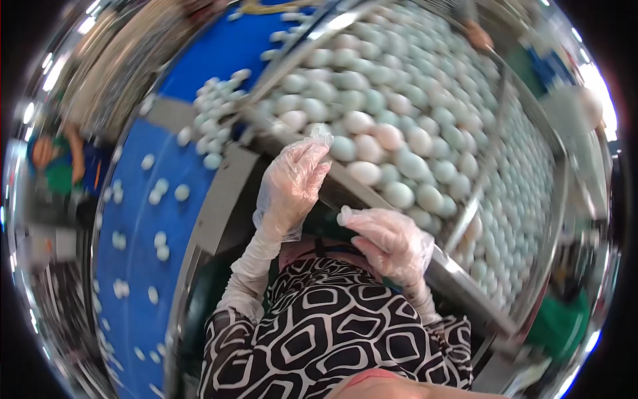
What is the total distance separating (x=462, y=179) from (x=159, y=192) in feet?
3.10

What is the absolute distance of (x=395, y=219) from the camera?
0.25 metres

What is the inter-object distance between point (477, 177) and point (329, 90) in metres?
0.38

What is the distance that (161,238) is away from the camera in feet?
1.91

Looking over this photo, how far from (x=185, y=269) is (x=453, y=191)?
0.80 meters

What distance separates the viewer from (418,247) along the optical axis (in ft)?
0.80

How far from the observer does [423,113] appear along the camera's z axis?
0.38 m

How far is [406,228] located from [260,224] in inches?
8.62

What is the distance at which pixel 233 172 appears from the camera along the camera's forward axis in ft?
1.91

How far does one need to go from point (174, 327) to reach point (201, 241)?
41.2 centimetres

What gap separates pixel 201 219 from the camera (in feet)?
1.89

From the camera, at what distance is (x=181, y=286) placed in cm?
56.6

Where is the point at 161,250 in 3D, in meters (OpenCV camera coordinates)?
(-0.558, 0.172, 0.571)

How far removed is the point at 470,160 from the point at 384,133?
215 mm

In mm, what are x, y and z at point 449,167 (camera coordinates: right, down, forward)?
(281, -74, 353)

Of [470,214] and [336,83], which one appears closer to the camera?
[470,214]

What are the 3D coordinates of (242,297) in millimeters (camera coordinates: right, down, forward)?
(-128, 169, 320)

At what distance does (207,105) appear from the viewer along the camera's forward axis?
62.2cm

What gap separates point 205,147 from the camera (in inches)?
23.19
